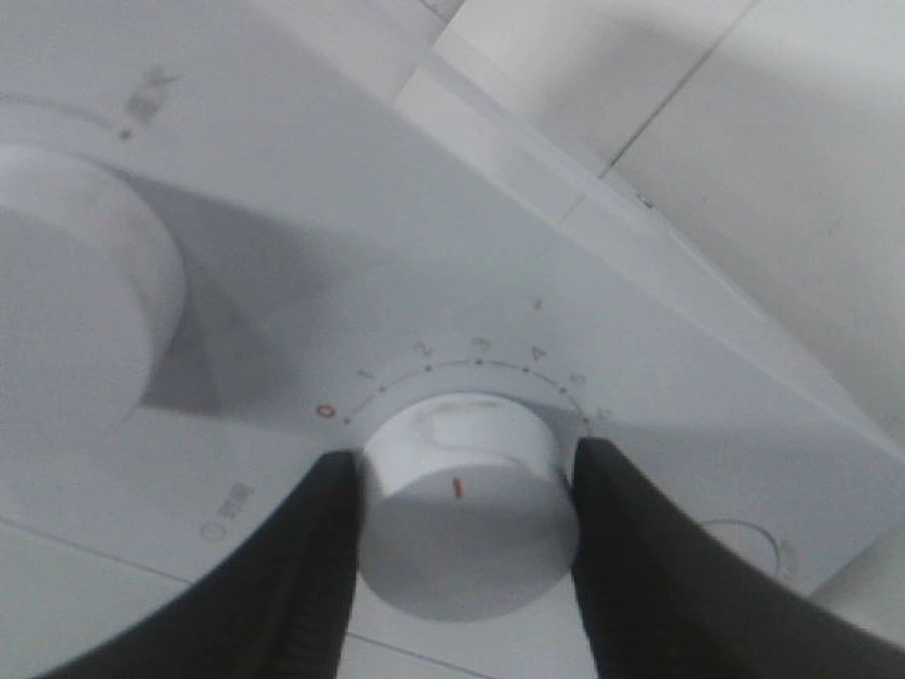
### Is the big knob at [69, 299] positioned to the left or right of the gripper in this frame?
left

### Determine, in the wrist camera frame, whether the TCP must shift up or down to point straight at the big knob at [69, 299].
up

